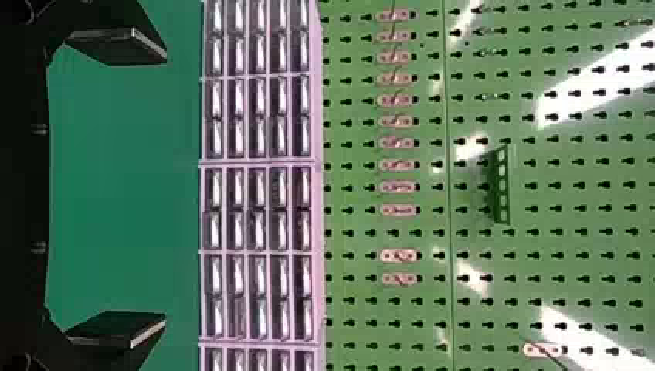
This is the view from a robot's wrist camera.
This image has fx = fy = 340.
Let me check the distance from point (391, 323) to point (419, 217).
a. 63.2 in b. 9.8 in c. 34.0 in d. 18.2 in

b

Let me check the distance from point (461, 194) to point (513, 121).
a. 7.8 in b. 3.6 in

a

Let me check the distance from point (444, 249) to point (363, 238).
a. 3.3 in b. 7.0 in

b

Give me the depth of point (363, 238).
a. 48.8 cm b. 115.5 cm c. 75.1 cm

c

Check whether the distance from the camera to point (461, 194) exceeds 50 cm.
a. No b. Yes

b

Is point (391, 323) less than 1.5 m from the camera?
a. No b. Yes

b

